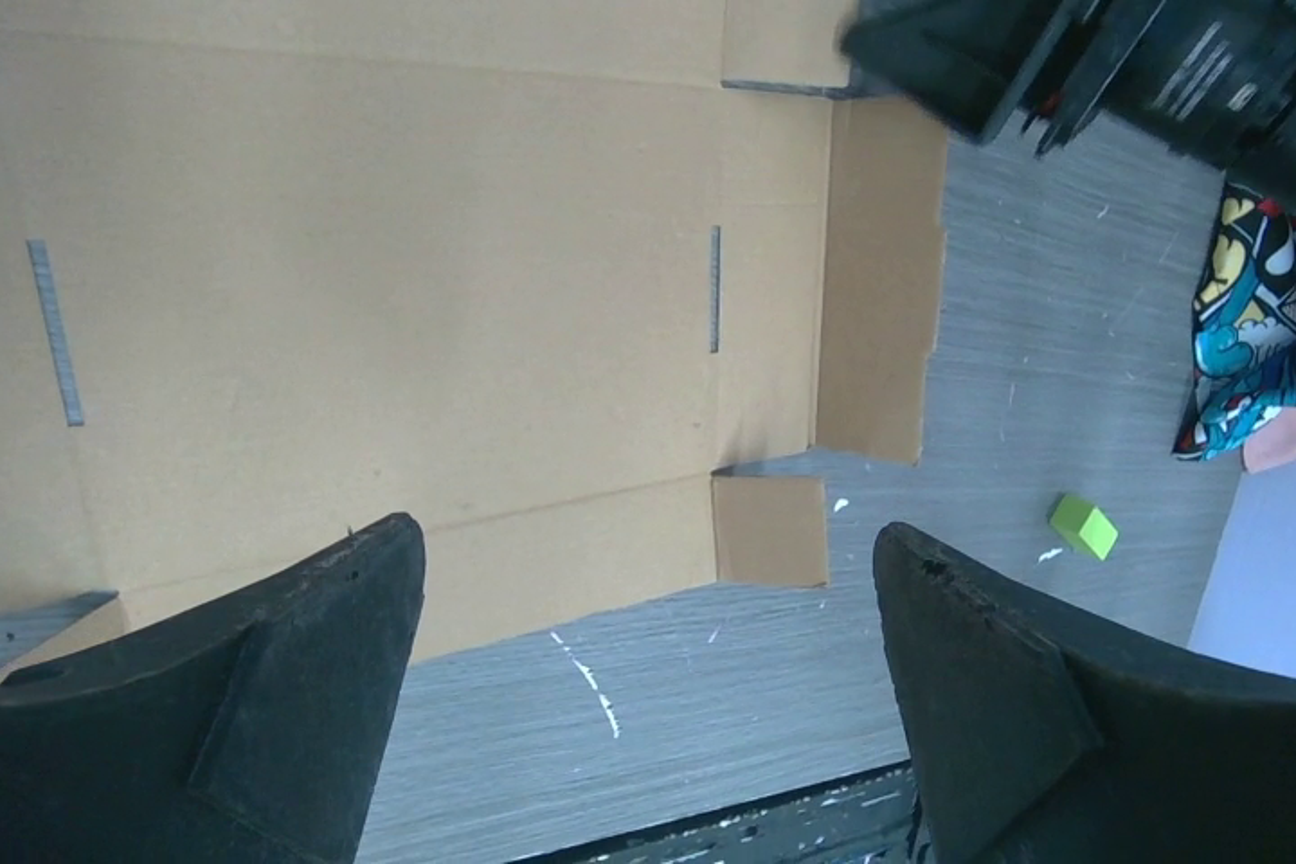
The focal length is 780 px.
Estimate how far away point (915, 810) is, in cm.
57.2
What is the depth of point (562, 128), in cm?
31.3
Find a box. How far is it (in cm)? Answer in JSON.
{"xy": [492, 274], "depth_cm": 31.3}
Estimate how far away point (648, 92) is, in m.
0.33
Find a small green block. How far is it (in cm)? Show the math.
Location: (1080, 521)
Edge pixels: (1058, 503), (1111, 549)
Apparent size = √((1111 − 1058)² + (549 − 503)²) = 70 px
Real size ≈ 5.2 cm
Depth = focal length × real size / apparent size = 780 × 5.2 / 70 = 57.9 cm
